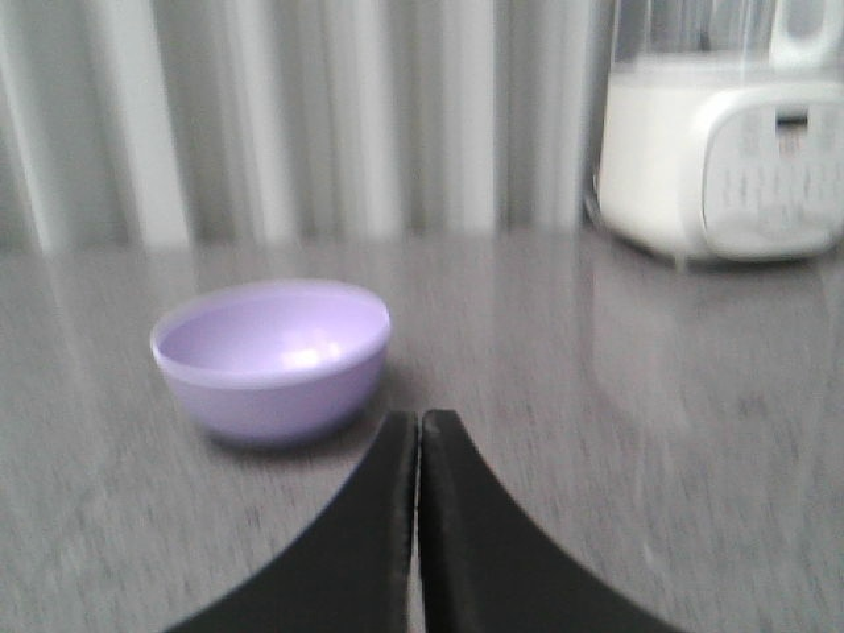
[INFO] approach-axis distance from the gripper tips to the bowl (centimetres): 28.1
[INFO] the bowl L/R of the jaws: left
